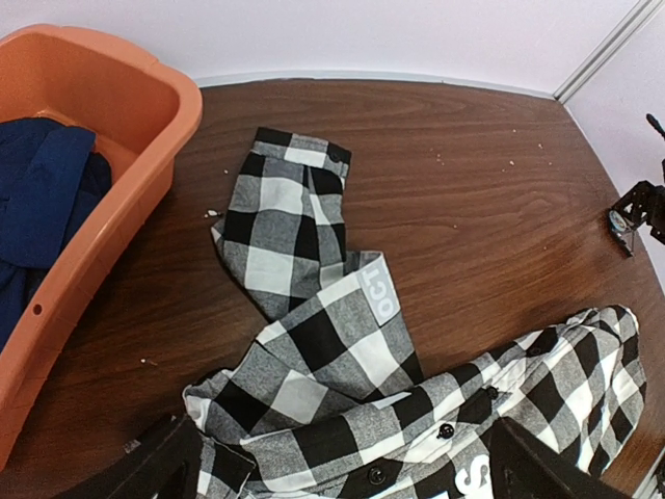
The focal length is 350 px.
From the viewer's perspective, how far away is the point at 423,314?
1.057 ft

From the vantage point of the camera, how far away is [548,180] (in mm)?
476

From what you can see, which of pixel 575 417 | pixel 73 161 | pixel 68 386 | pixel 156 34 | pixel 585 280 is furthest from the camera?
pixel 585 280

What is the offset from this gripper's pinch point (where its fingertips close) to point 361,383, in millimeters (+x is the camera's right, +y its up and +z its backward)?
(13, -40, -162)

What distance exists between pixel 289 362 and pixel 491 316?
0.22 meters

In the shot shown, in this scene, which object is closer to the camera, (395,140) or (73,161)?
(73,161)

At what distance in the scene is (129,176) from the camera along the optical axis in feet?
0.59

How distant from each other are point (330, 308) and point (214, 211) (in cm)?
13.8

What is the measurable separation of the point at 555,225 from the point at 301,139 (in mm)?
367

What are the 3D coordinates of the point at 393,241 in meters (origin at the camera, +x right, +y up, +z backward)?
(0.051, 0.019, -0.343)

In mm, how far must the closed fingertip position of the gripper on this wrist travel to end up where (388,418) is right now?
144

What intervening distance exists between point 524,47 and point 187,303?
65.6 centimetres

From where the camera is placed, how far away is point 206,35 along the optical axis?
322 millimetres

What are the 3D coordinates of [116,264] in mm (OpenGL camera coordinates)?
(-192, -3, -257)

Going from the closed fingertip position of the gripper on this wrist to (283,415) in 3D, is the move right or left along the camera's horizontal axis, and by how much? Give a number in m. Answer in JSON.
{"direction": "left", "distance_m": 0.045}

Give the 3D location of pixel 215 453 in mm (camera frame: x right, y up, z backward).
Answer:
(-84, -129, -200)

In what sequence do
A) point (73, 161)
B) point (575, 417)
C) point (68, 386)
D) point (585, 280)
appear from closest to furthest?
point (68, 386), point (73, 161), point (575, 417), point (585, 280)

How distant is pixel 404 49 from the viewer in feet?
1.46

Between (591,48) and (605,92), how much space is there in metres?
0.10

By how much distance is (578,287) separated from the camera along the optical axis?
0.41m

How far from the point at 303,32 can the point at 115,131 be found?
9.89 inches

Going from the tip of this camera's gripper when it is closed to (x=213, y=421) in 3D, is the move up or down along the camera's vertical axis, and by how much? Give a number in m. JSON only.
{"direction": "down", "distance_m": 0.057}

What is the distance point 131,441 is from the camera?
8.26 inches

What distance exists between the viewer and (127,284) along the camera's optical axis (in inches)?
10.00

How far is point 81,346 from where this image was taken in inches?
8.79

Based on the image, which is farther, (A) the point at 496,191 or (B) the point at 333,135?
(A) the point at 496,191
